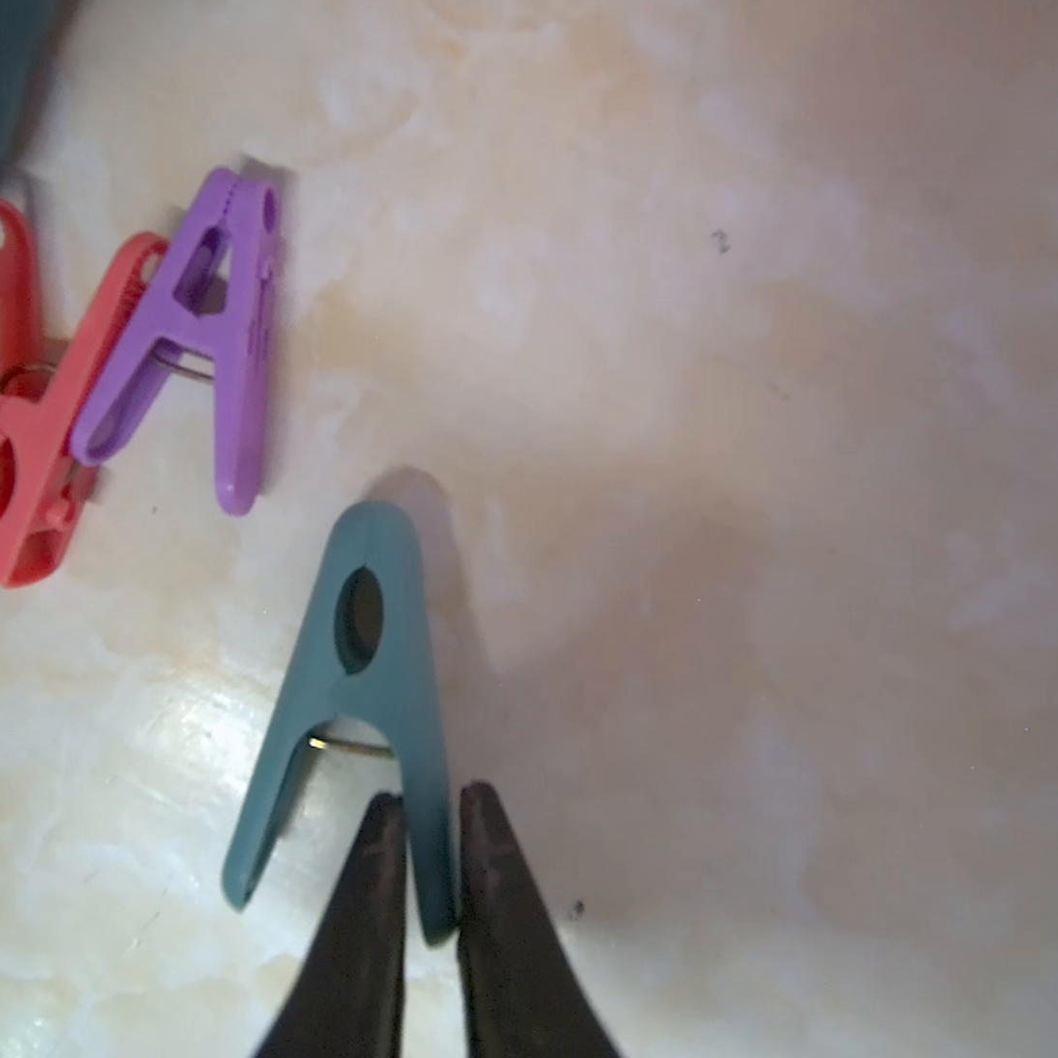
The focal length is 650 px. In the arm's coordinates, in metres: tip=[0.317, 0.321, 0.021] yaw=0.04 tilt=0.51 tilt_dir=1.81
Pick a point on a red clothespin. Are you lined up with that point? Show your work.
Red clothespin: pixel (12, 405)
Going straight down, the gripper lands at: (442, 838)
Gap right in the image ≈ -0.067 m
Gap up in the image ≈ 0.059 m
Image right, in the arm's axes = (cos(yaw), sin(yaw)) = (cos(0.04), sin(0.04)) = (0.999, 0.040)
Image up, in the arm's axes = (-sin(yaw), cos(yaw)) = (-0.040, 0.999)
Move = gap right × image right + gap up × image up = -0.067 × (0.999, 0.040) + 0.059 × (-0.040, 0.999) = (-0.069, 0.056) m
Target = tip + move = (0.317, 0.321) + (-0.069, 0.056) = (0.248, 0.377) m
Length of the move = √((-0.069)² + 0.056²) = 0.089 m
Lined up (within 0.02 m)? 0.089 ≥ 0.02, so no
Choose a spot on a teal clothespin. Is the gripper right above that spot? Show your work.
Teal clothespin: pixel (372, 665)
Going straight down, the gripper lands at: (442, 838)
Gap right in the image ≈ -0.010 m
Gap up in the image ≈ 0.023 m
Image right, in the arm's axes = (cos(yaw), sin(yaw)) = (cos(0.04), sin(0.04)) = (0.999, 0.040)
Image up, in the arm's axes = (-sin(yaw), cos(yaw)) = (-0.040, 0.999)
Move = gap right × image right + gap up × image up = -0.010 × (0.999, 0.040) + 0.023 × (-0.040, 0.999) = (-0.011, 0.023) m
Target = tip + move = (0.317, 0.321) + (-0.011, 0.023) = (0.306, 0.344) m
Length of the move = √((-0.011)² + 0.023²) = 0.025 m
Lined up (within 0.02 m)? 0.025 ≥ 0.02, so no
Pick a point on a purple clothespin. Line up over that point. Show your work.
Purple clothespin: pixel (221, 324)
Going straight down, the gripper lands at: (442, 838)
Gap right in the image ≈ -0.034 m
Gap up in the image ≈ 0.070 m
Image right, in the arm's axes = (cos(yaw), sin(yaw)) = (cos(0.04), sin(0.04)) = (0.999, 0.040)
Image up, in the arm's axes = (-sin(yaw), cos(yaw)) = (-0.040, 0.999)
Move = gap right × image right + gap up × image up = -0.034 × (0.999, 0.040) + 0.070 × (-0.040, 0.999) = (-0.037, 0.069) m
Target = tip + move = (0.317, 0.321) + (-0.037, 0.069) = (0.280, 0.390) m
Length of the move = √((-0.037)² + 0.069²) = 0.078 m
Already lined up (within 0.02 m)? 0.078 ≥ 0.02, so no
